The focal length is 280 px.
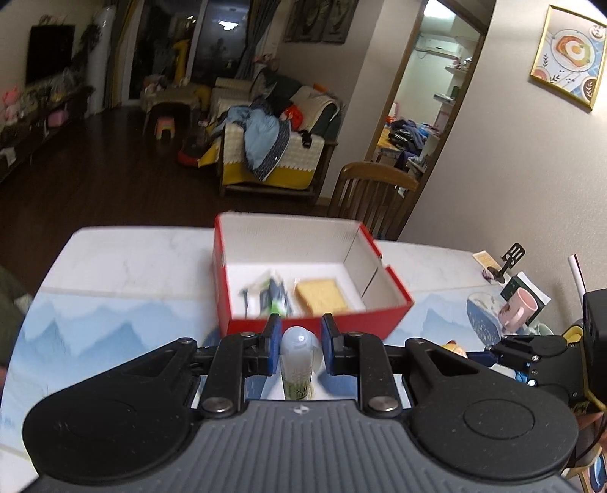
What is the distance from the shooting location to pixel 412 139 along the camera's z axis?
326.6cm

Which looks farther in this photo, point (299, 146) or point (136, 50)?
point (136, 50)

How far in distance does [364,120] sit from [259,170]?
92.7 centimetres

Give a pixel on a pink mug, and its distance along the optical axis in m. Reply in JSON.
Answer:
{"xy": [519, 308], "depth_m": 0.543}

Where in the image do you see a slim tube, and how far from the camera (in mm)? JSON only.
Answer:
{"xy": [297, 363], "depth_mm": 136}

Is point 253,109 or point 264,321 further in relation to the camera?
point 253,109

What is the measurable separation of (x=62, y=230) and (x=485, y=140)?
7.738ft

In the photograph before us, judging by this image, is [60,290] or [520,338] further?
[60,290]

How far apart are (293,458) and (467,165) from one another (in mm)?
1264

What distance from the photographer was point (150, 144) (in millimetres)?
2561

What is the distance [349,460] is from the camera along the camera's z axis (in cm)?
4.2

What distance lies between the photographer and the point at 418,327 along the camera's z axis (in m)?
0.525

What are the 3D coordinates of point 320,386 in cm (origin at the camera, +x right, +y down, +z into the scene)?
(2.9, 19.5, 38.1)

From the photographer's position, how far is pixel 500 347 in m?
0.227

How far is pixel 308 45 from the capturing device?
2.544 meters

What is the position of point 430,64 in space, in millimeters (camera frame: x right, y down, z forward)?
(2201, -3192, 3672)

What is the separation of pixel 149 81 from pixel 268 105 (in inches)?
78.65

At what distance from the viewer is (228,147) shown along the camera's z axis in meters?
1.747

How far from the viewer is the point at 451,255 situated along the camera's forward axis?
80.1cm
